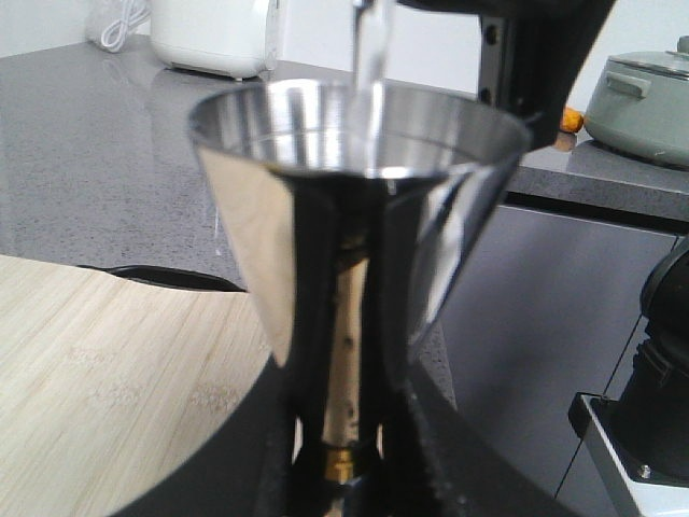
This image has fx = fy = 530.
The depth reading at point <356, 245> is 6 cm.
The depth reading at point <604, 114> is 84 cm.
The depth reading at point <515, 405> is 87 cm.
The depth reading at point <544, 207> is 74 cm.
